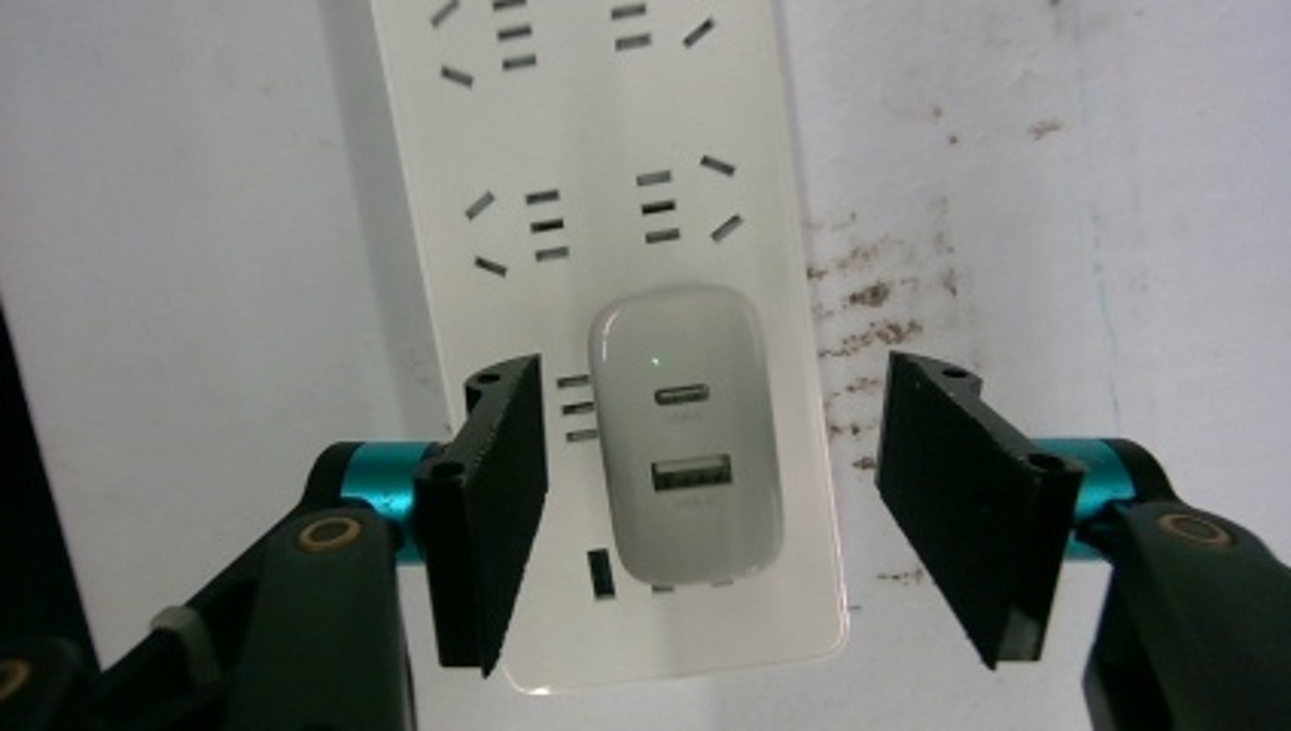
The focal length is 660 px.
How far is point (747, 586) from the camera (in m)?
0.16
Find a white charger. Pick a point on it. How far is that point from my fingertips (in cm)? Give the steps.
Where the fingertips would meet: pixel (697, 403), depth ~ 11.2 cm
White charger: pixel (680, 357), depth ~ 14.5 cm
Forward = object depth - fingertip depth = 14.5 - 11.2 = 3.3 cm
Right of the fingertips ~ -0.1 cm
Down from the fingertips ~ -0.8 cm
Straight-line distance = sqrt(forward**2 + right**2 + down**2) = sqrt(3.3**2 + (-0.1)**2 + (-0.8)**2) = 3.4 cm
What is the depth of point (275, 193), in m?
0.18
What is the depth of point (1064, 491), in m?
0.07
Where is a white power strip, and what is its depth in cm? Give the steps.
Pixel: (595, 123)
Edges: (439, 349), (808, 304)
Span in the image = sqrt((808 - 439)**2 + (349 - 304)**2) = 372 px
True span ~ 8.5 cm
Distance = focal length * true span / span in the image = 660 * 8.5 / 372 = 15.1 cm
